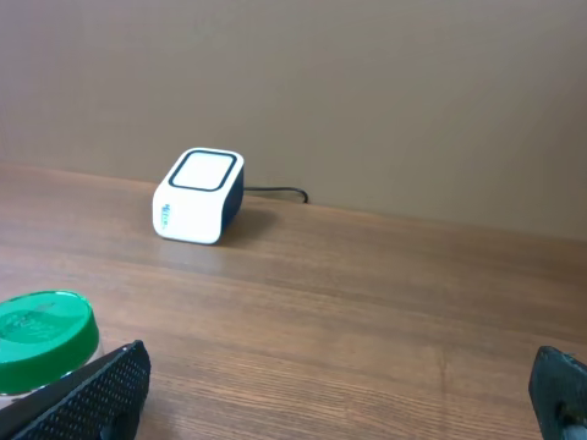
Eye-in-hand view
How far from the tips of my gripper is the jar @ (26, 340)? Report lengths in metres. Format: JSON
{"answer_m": 0.222}
